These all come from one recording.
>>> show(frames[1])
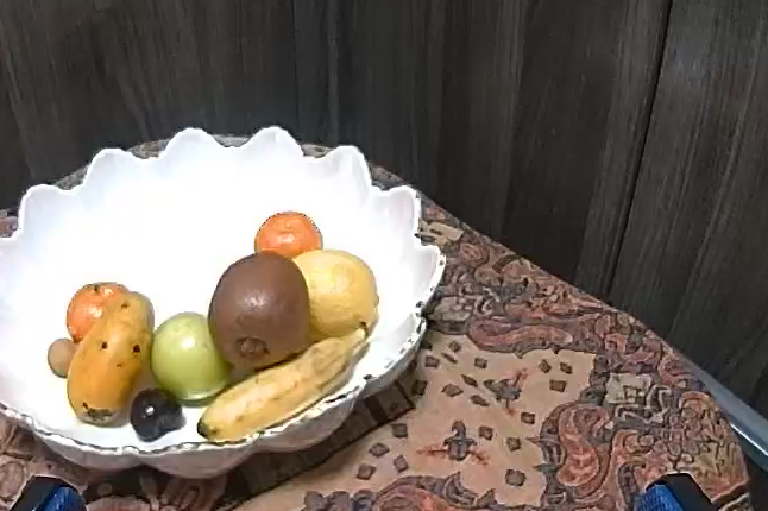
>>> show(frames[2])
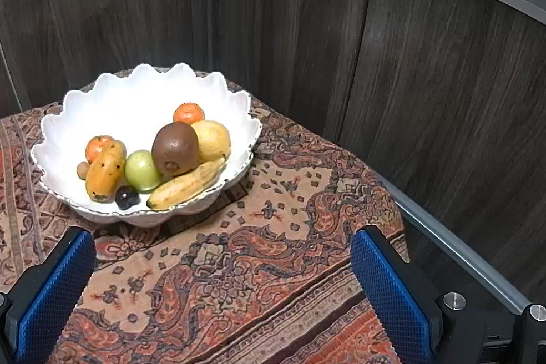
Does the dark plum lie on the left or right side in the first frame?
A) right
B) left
B) left

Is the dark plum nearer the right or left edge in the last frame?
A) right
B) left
B) left

